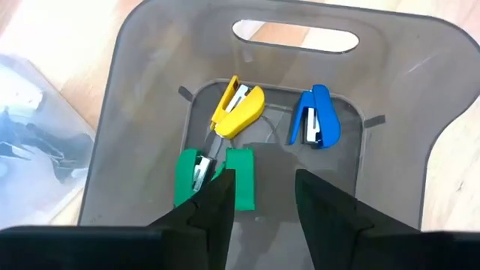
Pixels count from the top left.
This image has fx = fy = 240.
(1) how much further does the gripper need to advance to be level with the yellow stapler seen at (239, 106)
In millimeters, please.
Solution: 55 mm
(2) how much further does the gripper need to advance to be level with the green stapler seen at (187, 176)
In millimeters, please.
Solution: 39 mm
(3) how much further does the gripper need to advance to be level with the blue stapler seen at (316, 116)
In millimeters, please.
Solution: 52 mm
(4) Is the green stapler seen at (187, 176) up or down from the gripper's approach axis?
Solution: down
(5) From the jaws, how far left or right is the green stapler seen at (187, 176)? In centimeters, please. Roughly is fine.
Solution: 4 cm left
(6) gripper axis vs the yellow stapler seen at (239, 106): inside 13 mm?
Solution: no
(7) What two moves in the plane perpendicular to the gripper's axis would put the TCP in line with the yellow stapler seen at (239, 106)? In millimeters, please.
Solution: 12 mm left / 21 mm up
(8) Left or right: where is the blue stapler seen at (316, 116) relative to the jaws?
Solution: right
